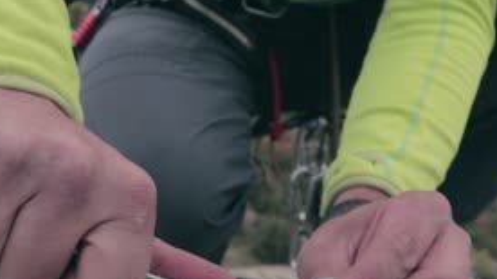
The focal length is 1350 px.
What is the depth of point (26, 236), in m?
0.556
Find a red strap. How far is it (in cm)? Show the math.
Position in the image: (276, 96)
Endpoints: (272, 49), (276, 139)
Size in pixels = sqrt((276 - 272)^2 + (139 - 49)^2) = 90 px
Actual size: about 6.5 cm
Distance from the camera = focal length * actual size / size in pixels = 1350 * 6.5 / 90 = 97.5 cm
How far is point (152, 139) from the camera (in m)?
0.868
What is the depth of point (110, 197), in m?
0.560
